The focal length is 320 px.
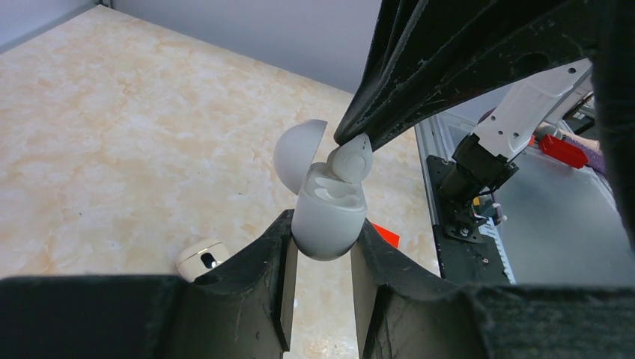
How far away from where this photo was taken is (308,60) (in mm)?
762

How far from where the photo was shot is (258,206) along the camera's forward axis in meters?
0.442

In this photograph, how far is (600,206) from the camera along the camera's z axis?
2.446 feet

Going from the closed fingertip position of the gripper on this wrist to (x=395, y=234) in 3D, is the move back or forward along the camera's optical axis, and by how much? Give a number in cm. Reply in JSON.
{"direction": "forward", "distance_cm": 32.1}

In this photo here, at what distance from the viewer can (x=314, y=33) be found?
718 mm

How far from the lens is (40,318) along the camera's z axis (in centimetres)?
3.2

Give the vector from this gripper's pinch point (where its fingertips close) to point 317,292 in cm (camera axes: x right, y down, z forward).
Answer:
(-0.6, 11.5, 23.5)

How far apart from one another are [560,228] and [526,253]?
0.148 m

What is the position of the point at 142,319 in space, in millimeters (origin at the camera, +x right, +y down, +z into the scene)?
(-18, 14, 32)

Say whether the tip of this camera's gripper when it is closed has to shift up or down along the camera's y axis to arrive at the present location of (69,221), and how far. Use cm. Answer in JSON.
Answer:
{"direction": "down", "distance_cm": 2.6}

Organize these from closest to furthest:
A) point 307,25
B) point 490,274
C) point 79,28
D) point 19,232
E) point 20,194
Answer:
1. point 19,232
2. point 20,194
3. point 490,274
4. point 79,28
5. point 307,25

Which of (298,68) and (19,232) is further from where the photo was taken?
(298,68)

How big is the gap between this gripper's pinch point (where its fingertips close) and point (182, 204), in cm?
31.1

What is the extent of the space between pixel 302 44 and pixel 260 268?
73.5 cm

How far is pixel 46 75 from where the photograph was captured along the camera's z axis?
47.7cm

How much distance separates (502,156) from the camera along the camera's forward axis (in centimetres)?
46.1

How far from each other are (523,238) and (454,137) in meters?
0.277

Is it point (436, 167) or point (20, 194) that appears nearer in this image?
point (20, 194)

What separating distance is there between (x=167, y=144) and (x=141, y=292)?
48.0 centimetres

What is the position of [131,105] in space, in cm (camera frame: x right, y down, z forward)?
(-29.3, -11.3, 49.1)

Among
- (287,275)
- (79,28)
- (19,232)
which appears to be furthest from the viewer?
(79,28)

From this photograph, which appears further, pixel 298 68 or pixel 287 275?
pixel 298 68

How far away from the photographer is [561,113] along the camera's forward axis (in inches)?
37.21

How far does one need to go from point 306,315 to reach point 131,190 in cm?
26.0

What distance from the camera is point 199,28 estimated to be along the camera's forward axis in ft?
2.402

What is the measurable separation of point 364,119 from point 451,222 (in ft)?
1.514

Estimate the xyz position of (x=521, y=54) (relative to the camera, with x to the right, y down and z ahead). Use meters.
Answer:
(0.055, -0.035, 0.088)
